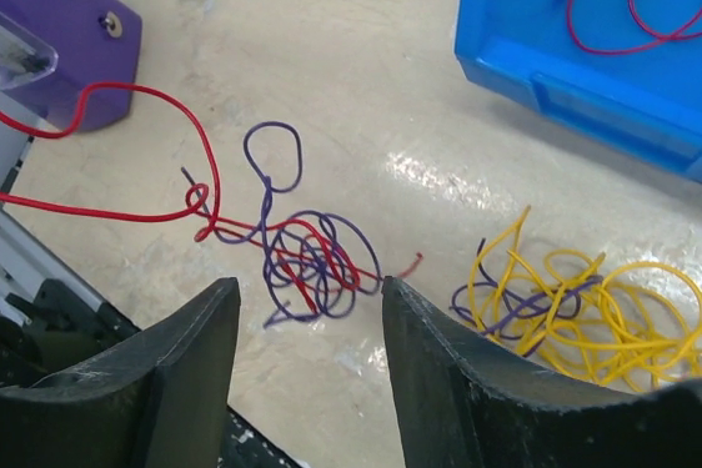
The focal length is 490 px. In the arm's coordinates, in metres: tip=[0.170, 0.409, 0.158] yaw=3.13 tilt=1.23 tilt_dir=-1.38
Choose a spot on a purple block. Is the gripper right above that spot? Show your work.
Purple block: pixel (16, 24)
Going straight down, the gripper lands at: (440, 328)
Gap right in the image ≈ -0.257 m
Gap up in the image ≈ 0.218 m
Image right, in the arm's axes = (cos(yaw), sin(yaw)) = (cos(3.13), sin(3.13)) = (-1.000, 0.012)
Image up, in the arm's axes = (-sin(yaw), cos(yaw)) = (-0.012, -1.000)
Move = gap right × image right + gap up × image up = -0.257 × (-1.000, 0.012) + 0.218 × (-0.012, -1.000) = (0.254, -0.221) m
New position = tip + move = (0.170, 0.409) + (0.254, -0.221) = (0.424, 0.188) m
Distance to move = √(0.254² + (-0.221)²) = 0.337 m
Lined up (within 0.02 m)? 0.337 ≥ 0.02, so no
